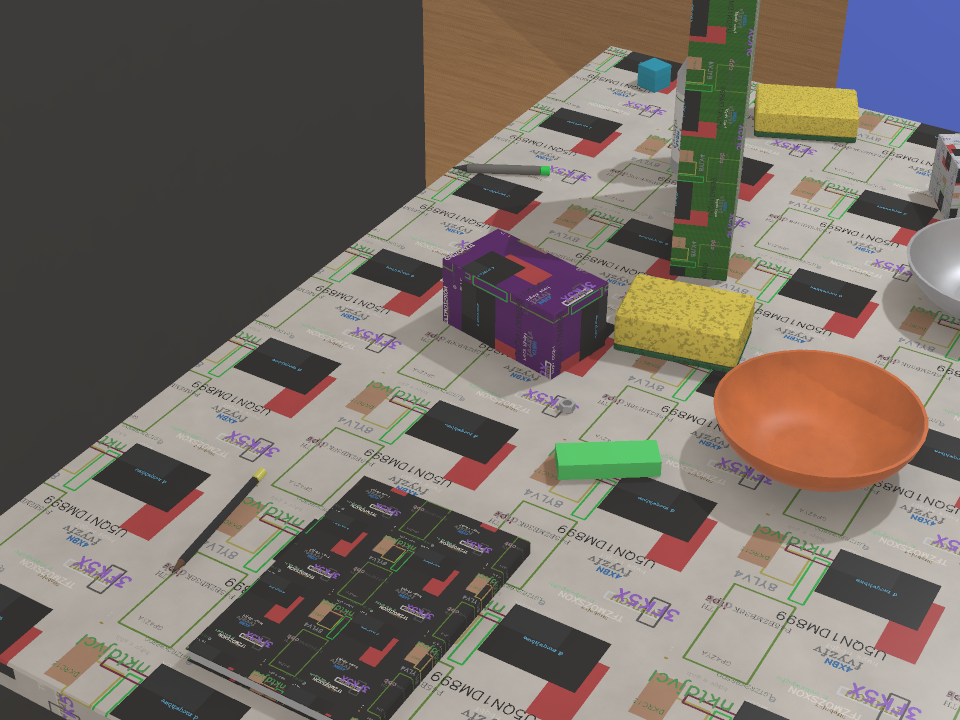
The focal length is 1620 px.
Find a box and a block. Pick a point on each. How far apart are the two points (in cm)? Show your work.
Box: pixel (525, 302), depth ~ 143.2 cm
Block: pixel (607, 459), depth ~ 133.7 cm
Gap in the image plane ~ 14.8 cm
Depth gap = 143.2 - 133.7 = 9.5 cm
Straight-line distance = sqrt(gap in the image plane**2 + depth gap**2) = sqrt(14.8**2 + 9.5**2) = 17.6 cm
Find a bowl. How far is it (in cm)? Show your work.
Pixel: (819, 419)
Edges: (717, 421), (927, 421)
Apparent span = 927 - 717 = 210 px
True span ~ 17.2 cm
Distance from the camera = focal length * true span / apparent span = 1620 * 17.2 / 210 = 132.7 cm
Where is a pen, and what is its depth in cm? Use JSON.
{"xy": [504, 169], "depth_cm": 175.9}
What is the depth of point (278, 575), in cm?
122.5
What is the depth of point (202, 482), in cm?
133.4
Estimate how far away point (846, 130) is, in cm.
181.9
